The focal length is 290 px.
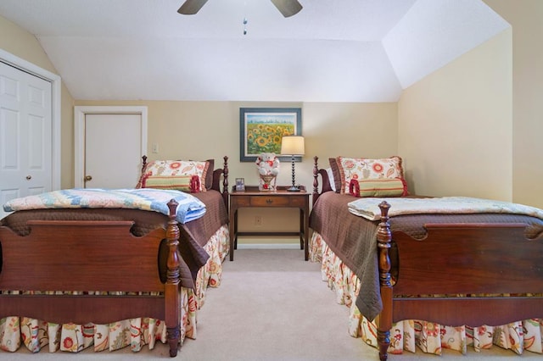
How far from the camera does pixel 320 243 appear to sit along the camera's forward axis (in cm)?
283

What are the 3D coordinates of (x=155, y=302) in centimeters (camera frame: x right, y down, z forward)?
(-56, 59, 139)

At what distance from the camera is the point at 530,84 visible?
6.25 ft

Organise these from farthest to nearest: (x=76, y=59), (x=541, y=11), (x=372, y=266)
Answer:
(x=76, y=59) > (x=541, y=11) > (x=372, y=266)

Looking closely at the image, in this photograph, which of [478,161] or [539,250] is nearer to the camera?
[539,250]

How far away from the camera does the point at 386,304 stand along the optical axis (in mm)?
1335

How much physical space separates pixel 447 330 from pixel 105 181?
3627 millimetres

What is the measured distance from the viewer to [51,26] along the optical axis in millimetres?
2727

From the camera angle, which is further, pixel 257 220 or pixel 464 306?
pixel 257 220

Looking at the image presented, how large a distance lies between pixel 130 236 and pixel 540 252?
6.46 feet

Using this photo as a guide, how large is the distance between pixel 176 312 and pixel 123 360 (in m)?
0.34

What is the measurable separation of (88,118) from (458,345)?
160 inches

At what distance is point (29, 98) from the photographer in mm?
2807

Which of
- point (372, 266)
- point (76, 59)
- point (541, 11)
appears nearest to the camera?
point (372, 266)

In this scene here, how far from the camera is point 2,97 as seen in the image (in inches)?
99.0

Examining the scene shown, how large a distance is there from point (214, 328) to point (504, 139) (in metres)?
2.27

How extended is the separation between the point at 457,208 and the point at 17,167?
3568 millimetres

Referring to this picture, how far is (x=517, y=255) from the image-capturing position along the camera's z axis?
4.50ft

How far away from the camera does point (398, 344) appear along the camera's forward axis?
1.40m

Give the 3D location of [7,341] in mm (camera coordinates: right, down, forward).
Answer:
(-1313, 799, 1425)

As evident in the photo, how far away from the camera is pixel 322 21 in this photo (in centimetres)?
260

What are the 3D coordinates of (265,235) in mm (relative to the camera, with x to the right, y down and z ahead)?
(-77, 661, 3461)

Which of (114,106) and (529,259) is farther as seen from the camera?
(114,106)
